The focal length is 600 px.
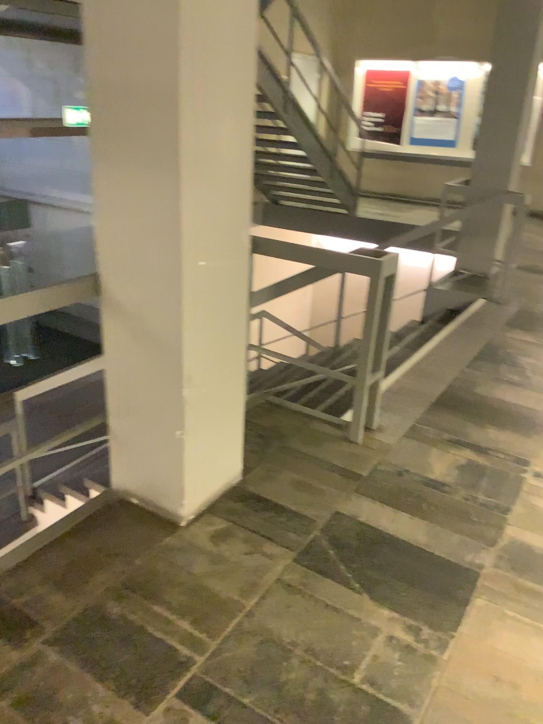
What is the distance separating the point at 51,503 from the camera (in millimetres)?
4680

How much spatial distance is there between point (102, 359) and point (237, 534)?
2.67 feet

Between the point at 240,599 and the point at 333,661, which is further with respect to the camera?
the point at 240,599

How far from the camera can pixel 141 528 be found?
2225 mm

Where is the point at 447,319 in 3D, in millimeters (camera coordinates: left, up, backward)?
(-1384, 271, -4719)

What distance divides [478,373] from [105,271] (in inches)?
101

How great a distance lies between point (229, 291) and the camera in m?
2.20

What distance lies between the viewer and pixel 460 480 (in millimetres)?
2641

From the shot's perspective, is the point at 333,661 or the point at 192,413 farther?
the point at 192,413

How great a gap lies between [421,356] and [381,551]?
1991 millimetres

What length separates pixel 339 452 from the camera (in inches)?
110

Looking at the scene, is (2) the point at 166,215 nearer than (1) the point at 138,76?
No

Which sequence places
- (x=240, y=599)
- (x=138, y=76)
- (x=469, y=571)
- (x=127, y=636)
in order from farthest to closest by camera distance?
(x=469, y=571) > (x=240, y=599) > (x=127, y=636) > (x=138, y=76)

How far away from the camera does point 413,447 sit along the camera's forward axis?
114 inches

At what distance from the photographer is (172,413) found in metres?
2.07

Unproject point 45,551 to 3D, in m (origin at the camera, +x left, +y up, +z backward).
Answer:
(0.78, -0.69, -2.09)

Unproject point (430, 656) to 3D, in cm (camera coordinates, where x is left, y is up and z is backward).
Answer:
(-47, -89, -178)

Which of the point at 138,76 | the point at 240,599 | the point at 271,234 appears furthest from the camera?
the point at 271,234

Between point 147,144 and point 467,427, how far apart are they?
216 centimetres

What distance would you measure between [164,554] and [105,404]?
57 centimetres

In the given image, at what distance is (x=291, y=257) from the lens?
2.75 metres

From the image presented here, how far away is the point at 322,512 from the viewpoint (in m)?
2.38

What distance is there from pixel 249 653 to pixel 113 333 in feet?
3.56
